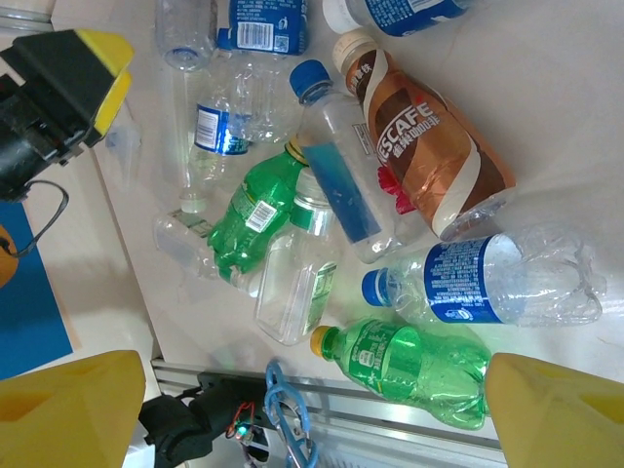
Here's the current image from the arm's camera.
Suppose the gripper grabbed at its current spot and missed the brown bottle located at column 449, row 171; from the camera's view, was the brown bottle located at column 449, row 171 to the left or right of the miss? right
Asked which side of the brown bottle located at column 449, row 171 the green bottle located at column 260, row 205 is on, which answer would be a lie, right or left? right
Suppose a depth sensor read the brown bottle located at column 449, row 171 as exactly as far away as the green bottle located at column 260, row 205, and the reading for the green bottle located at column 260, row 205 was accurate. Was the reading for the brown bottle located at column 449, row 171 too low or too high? too high
